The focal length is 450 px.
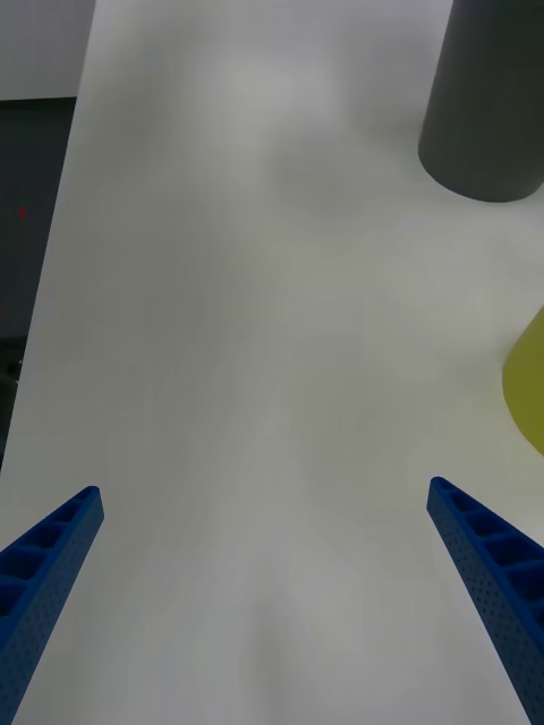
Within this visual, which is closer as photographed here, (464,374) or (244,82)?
(464,374)

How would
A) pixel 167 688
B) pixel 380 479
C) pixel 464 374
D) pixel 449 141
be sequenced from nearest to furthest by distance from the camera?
pixel 167 688
pixel 380 479
pixel 464 374
pixel 449 141

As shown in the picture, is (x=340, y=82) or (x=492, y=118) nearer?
(x=492, y=118)

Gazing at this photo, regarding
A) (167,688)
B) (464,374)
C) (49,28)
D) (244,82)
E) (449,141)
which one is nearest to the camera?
(167,688)

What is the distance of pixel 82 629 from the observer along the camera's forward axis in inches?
11.13

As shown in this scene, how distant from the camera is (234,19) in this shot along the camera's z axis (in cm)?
67.6

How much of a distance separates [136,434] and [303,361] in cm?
15.4

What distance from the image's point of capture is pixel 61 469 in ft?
1.089

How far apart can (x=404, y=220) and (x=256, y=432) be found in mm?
302

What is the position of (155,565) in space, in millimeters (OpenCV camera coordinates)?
(-77, 138, 305)

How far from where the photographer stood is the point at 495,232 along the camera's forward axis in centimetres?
50.0

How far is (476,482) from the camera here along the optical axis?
357 mm

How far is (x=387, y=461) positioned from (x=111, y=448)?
21.8 centimetres

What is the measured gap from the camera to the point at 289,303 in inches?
16.85

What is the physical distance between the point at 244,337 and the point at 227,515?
0.157m

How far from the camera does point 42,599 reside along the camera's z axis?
11.0cm

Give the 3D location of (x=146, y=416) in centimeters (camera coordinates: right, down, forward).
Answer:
(-9.7, 4.1, 35.9)

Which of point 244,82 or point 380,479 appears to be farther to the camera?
point 244,82

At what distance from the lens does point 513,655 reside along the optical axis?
109mm

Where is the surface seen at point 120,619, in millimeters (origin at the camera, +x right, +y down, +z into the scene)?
(-96, 165, 288)

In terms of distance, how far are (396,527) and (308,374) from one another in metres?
0.141

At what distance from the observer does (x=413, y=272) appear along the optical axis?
0.459 metres

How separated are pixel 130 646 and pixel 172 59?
2.269 feet
